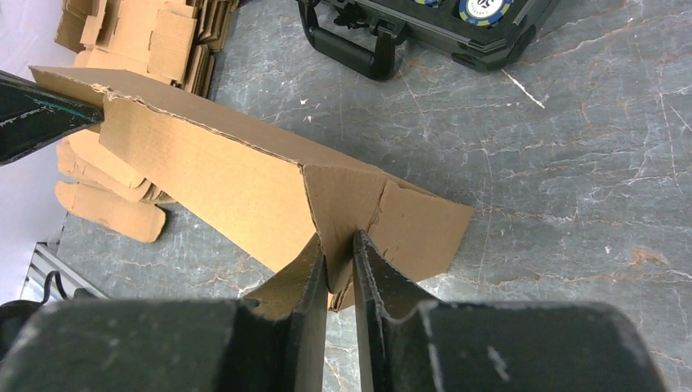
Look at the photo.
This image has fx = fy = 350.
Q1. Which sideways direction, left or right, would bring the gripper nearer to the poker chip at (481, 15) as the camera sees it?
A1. right

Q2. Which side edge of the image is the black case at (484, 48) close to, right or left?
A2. right

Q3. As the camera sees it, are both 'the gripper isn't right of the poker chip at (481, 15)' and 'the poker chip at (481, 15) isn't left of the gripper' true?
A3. yes

